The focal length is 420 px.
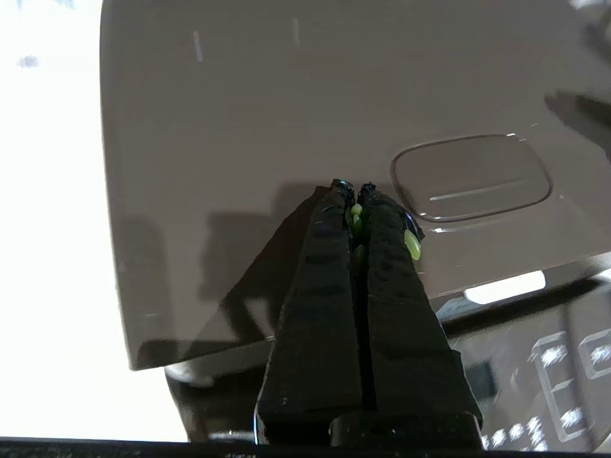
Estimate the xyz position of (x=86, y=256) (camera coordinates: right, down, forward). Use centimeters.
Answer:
(-19.8, 2.4, 37.5)

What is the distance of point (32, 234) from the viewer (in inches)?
14.70

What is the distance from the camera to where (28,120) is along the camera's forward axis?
408mm

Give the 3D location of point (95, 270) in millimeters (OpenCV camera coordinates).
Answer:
(-188, 37, 371)

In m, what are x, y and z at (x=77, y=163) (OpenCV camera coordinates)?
(-0.220, -0.064, 0.400)

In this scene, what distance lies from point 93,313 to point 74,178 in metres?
0.132

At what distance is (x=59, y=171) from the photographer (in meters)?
0.396

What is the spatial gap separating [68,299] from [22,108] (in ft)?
0.662

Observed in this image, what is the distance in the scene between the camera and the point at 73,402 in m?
0.334

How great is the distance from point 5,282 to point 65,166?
11.8 centimetres

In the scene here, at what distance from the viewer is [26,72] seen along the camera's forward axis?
16.70 inches

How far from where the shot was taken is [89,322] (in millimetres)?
356

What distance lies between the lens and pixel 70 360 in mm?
344

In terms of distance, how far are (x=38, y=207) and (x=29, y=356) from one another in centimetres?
13.3

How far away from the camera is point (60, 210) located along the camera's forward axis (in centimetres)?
38.4

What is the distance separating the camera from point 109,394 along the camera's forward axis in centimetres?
34.0

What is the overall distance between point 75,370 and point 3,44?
1.114 ft

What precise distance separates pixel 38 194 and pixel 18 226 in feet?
0.114
